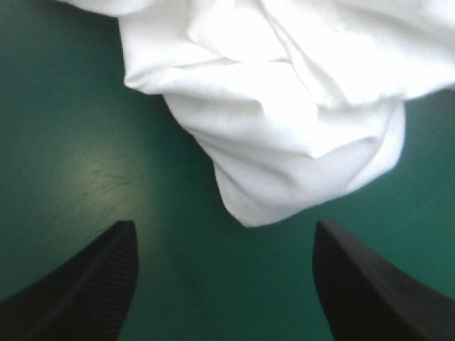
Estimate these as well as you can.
What distance is the T-shirt at (284, 142) from the robot's fingertips? Use centimetres. No need to be exact.
4 cm away.

